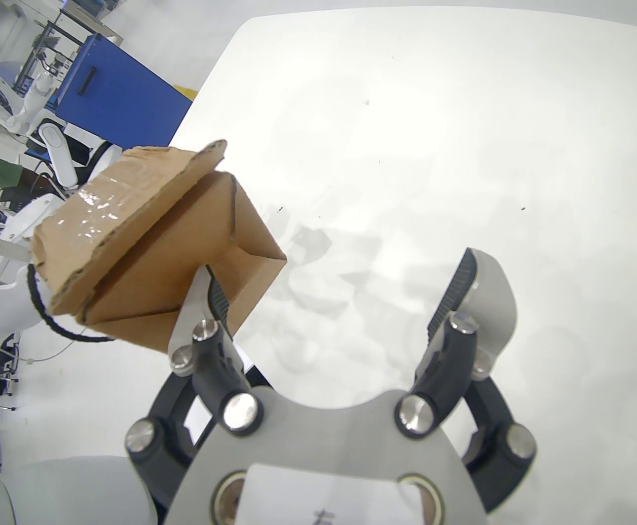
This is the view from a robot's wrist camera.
Tell me by how much the point at column 253, row 169 is farther from the camera than the point at column 370, row 168.

Approx. 0.113 m.

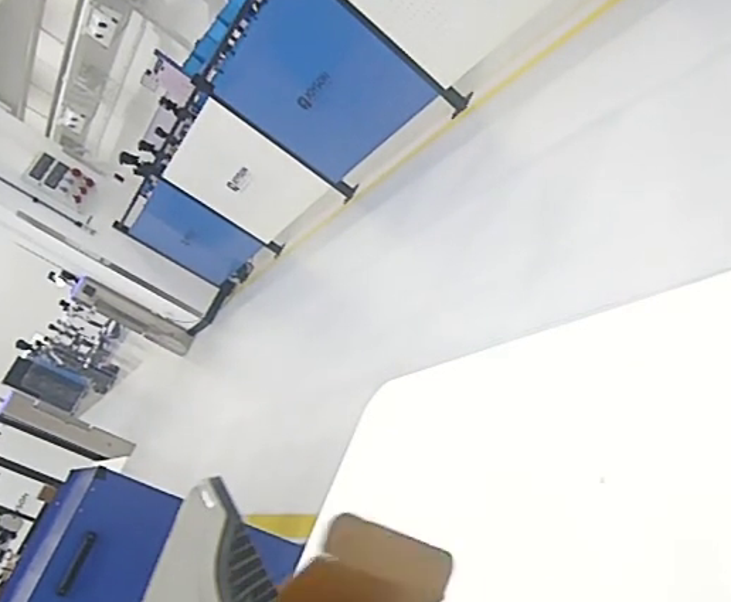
Tell me by how much the point at column 264, row 48 is farther from the camera than the point at column 444, row 339.

Approx. 1.955 m.

